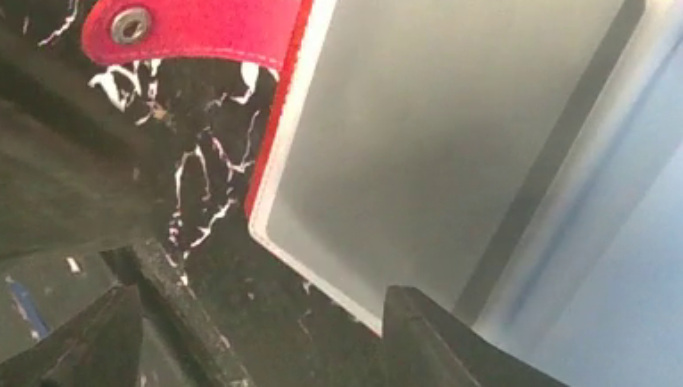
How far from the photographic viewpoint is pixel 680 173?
12.9cm

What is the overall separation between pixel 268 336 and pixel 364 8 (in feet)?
0.335

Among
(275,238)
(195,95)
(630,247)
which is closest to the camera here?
(630,247)

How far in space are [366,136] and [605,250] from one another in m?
0.052

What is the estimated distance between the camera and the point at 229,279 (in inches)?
8.79

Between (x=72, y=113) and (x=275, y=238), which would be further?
(x=275, y=238)

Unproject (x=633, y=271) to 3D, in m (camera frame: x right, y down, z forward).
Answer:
(0.050, 0.014, 0.137)

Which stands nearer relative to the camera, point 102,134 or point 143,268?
point 102,134

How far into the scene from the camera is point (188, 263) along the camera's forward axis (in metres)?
0.234

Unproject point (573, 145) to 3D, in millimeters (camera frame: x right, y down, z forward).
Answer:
(40, -8, 138)

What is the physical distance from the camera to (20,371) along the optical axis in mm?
94

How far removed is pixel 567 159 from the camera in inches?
5.49

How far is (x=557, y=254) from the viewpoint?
0.145 m

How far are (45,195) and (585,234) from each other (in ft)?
0.331

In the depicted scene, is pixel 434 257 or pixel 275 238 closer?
pixel 434 257

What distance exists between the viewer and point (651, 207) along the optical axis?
0.132 metres

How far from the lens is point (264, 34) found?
180 mm

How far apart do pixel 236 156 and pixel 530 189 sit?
0.090 meters

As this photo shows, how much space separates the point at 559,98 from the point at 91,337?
8.8cm

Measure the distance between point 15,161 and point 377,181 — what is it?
73 mm

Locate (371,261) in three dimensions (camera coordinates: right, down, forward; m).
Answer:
(0.006, 0.015, 0.170)

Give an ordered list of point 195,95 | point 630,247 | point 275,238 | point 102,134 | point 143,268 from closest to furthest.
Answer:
point 630,247
point 102,134
point 275,238
point 195,95
point 143,268

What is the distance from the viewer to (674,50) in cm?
12.5
